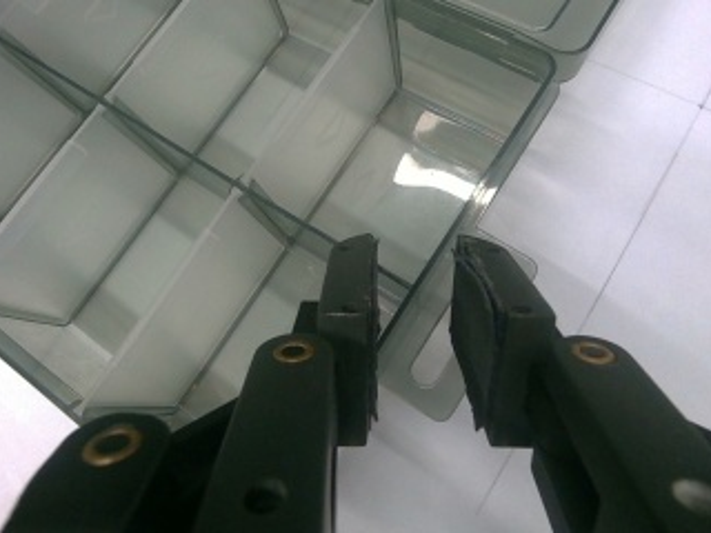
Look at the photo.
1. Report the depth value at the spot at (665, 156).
141 mm
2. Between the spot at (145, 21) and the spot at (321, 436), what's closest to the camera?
the spot at (321, 436)
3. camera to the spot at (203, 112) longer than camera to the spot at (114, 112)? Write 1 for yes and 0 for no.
1
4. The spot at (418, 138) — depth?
154 mm
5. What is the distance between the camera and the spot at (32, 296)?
140 mm
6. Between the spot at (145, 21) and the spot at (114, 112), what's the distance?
72 mm
